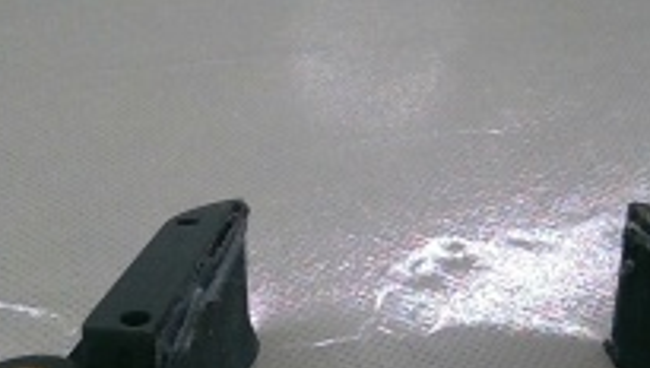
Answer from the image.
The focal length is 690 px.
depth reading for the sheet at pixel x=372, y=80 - 22.2 cm
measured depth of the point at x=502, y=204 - 17.5 cm
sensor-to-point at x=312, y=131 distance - 20.2 cm
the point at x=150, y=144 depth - 19.9 cm
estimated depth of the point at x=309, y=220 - 17.2 cm
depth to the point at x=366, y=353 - 12.8 cm
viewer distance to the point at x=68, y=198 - 18.2 cm
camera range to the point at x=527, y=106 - 21.0 cm
